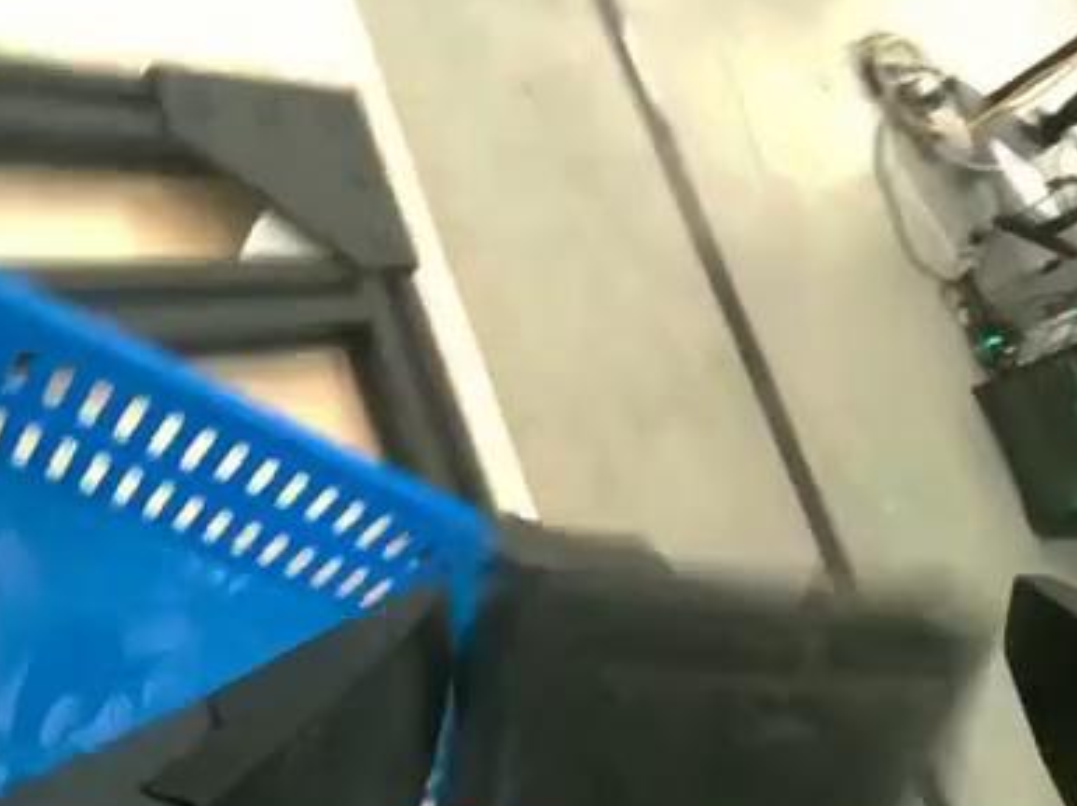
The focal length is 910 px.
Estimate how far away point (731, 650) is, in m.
0.092
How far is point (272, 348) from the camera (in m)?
0.247
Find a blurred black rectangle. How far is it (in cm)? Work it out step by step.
Location: (709, 709)
Edges: (458, 670), (937, 743)
Apparent size = √((937 − 458)² + (743 − 670)²) = 485 px
Real size ≈ 5.1 cm
Depth = focal length × real size ÷ apparent size = 910 × 5.1 ÷ 485 = 9.6 cm
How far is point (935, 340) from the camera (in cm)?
254.5
